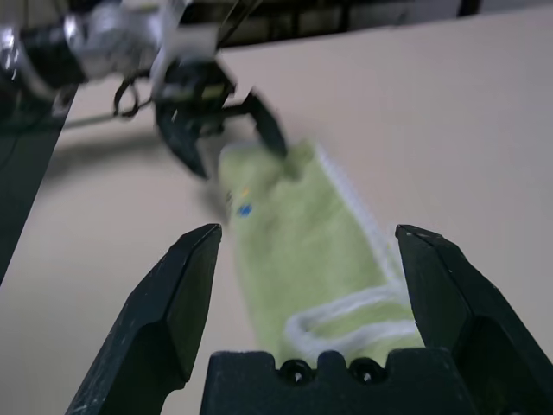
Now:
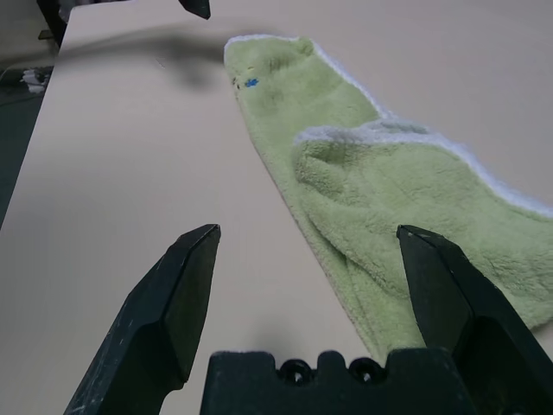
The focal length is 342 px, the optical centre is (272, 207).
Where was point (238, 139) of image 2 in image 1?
[225, 282]
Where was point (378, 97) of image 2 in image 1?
[379, 226]
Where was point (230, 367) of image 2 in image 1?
on the gripper
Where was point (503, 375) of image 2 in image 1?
on the gripper
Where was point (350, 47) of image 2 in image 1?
[354, 149]
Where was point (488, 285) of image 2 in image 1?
on the gripper
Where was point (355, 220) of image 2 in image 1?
out of view
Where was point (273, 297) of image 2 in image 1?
out of view
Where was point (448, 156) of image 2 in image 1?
hidden
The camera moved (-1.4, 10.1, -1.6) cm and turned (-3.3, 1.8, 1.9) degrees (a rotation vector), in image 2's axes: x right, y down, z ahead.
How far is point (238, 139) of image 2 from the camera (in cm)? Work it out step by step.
In image 1: (225, 282)
Lens distortion: small
Without the rotation = (225, 282) rotated by (3.3, -1.8, -1.9) degrees = (217, 264)
Shift in y = 264 - 139 = 125 px
Pixels from centre = 264 - 207 = 57 px
Depth = (focal length * move down - pixels from centre * move ahead) / shift = (342 * 10.1 - 57 * (-1.6)) / 125 = (3454.2 - (-91.2)) / 125 = 3545.4 / 125 = 28.4 cm
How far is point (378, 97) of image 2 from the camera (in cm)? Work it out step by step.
In image 1: (379, 226)
Lens distortion: small
Without the rotation = (379, 226) rotated by (3.3, -1.8, -1.9) degrees = (367, 203)
Shift in y = 203 - 97 = 106 px
Pixels from centre = 203 - 207 = -4 px
Depth = (focal length * move down - pixels from centre * move ahead) / shift = (342 * 10.1 - (-4) * (-1.6)) / 106 = (3454.2 - 6.4) / 106 = 3447.8 / 106 = 32.5 cm
